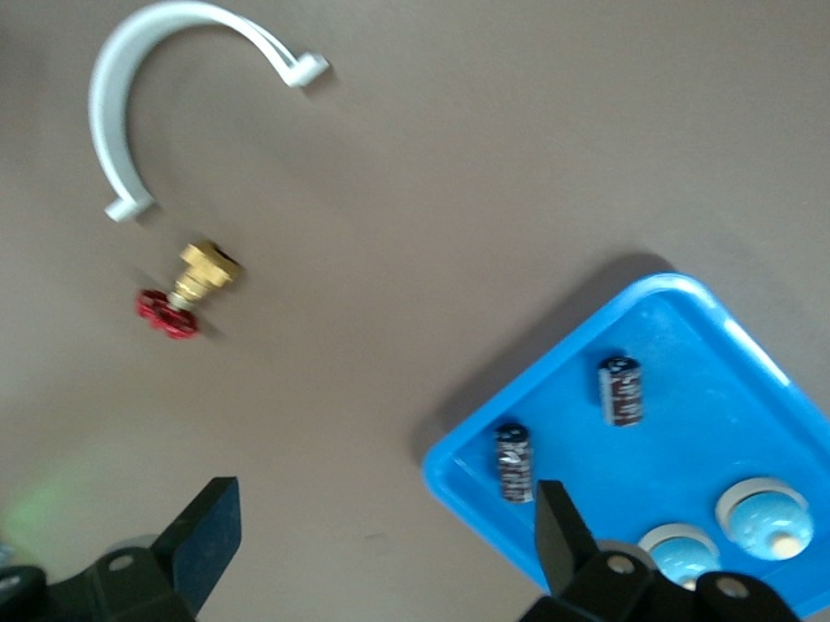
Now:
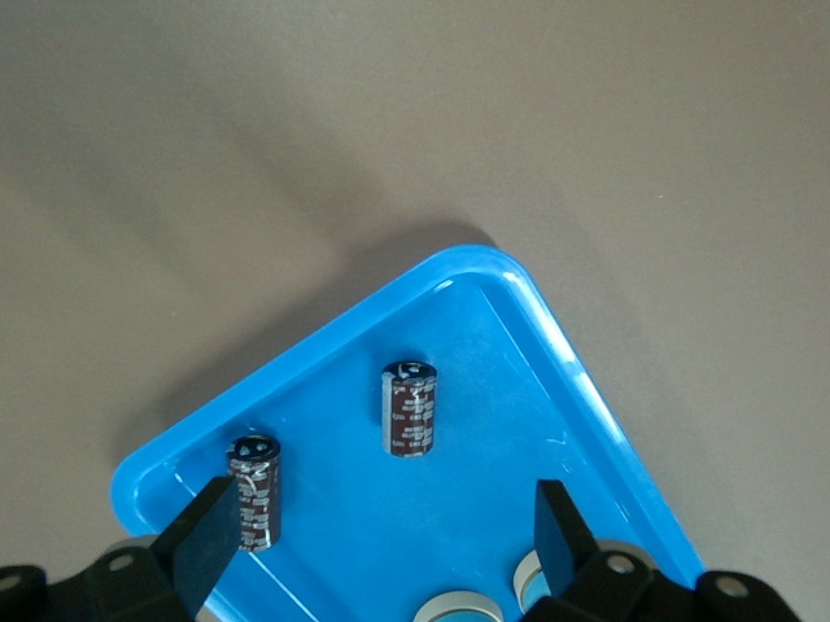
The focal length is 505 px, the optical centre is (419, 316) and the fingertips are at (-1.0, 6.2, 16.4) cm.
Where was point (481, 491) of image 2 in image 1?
[682, 446]
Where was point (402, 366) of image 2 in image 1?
[611, 361]
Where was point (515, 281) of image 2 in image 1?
[693, 292]
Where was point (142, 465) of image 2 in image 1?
[437, 456]
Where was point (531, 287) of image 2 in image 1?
[704, 290]
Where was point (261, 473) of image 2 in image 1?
[521, 449]
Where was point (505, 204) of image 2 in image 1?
[673, 233]
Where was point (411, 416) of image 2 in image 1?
[625, 397]
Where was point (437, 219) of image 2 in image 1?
[623, 253]
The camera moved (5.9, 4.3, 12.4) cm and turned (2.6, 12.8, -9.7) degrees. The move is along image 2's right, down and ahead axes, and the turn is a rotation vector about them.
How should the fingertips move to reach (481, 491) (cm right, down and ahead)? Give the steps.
In image 1: (682, 446)
Lens distortion: small
Corrected for the turn = (682, 446) rotated by (-2.6, -12.8, 9.7) degrees = (530, 490)
Shift in x = 530 − 481 = 49 px
Pixels from centre = 530 − 419 = 111 px
Depth = (focal length × move right − pixels from centre × move ahead) / shift = (505 × 5.9 − 111 × 12.4) / 49 = (2979.5 − 1376.4) / 49 = 1603.1 / 49 = 32.7 cm
Right of the camera = (x − centre x) × depth / focal length = (481 − 419) × 32.7 / 505 = 4.0 cm
Down from the camera = (y − centre y) × depth / focal length = (491 − 316) × 32.7 / 505 = 11.3 cm
From the fingertips = (right, down, depth) − fingertips = (4.0, 11.3, 32.7) − (-1.0, 6.2, 16.4) = (5.0, 5.1, 16.3) cm
Would the fingertips close on that exact spot? no
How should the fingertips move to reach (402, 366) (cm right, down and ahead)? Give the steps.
In image 1: (611, 361)
Lens distortion: small
Corrected for the turn = (611, 361) rotated by (-2.6, -12.8, 9.7) degrees = (480, 402)
Shift in x = 480 − 402 = 78 px
Pixels from centre = 480 − 419 = 61 px
Depth = (focal length × move right − pixels from centre × move ahead) / shift = (505 × 5.9 − 61 × 12.4) / 78 = (2979.5 − 756.4) / 78 = 2223.1 / 78 = 28.5 cm
Right of the camera = (x − centre x) × depth / focal length = (402 − 419) × 28.5 / 505 = -1.0 cm
Down from the camera = (y − centre y) × depth / focal length = (366 − 316) × 28.5 / 505 = 2.8 cm
From the fingertips = (right, down, depth) − fingertips = (-1.0, 2.8, 28.5) − (-1.0, 6.2, 16.4) = (0.0, -3.4, 12.1) cm
Would the fingertips close on that exact spot? no
